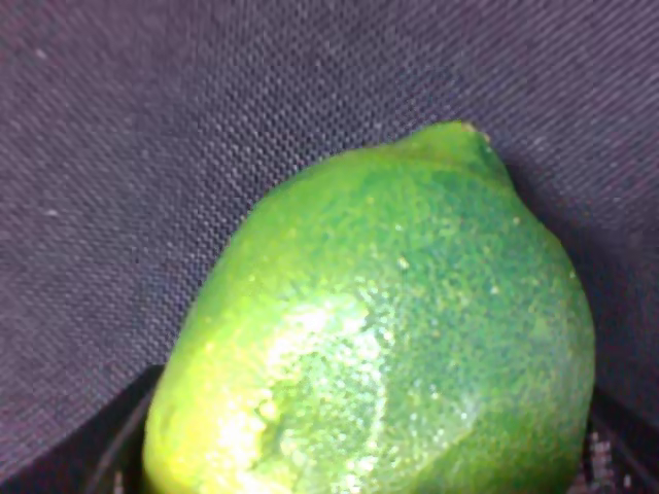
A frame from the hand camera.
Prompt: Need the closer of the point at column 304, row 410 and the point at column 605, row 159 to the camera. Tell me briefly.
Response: Closer: the point at column 304, row 410

